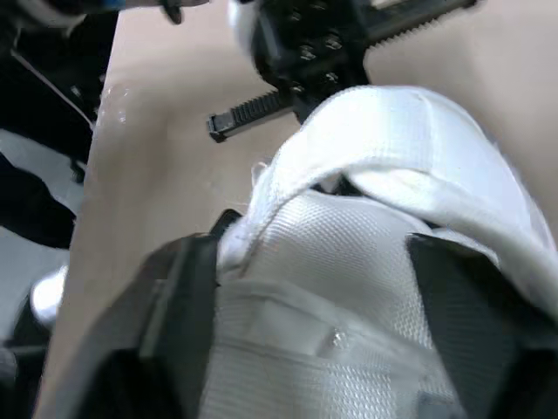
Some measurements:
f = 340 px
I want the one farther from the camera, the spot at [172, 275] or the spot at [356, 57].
the spot at [356, 57]

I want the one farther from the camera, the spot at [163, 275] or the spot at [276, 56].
the spot at [276, 56]

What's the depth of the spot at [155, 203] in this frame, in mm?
216 millimeters

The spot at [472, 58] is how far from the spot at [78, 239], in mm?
281 millimeters

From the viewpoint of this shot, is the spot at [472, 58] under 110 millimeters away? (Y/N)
N

